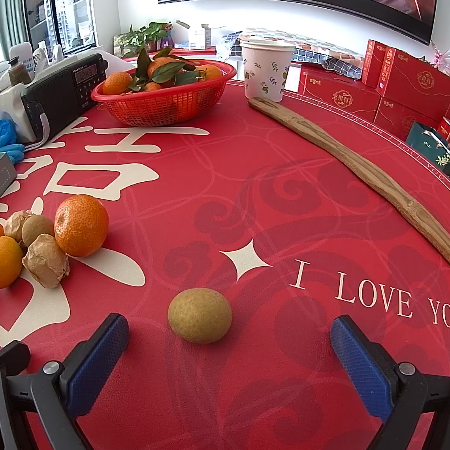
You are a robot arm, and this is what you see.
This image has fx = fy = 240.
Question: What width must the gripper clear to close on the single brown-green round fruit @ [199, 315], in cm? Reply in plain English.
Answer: To fit around the single brown-green round fruit @ [199, 315], the fingers should spread 2.8 cm.

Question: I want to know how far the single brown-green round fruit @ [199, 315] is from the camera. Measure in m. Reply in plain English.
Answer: The range from the camera to the single brown-green round fruit @ [199, 315] is 0.094 m.

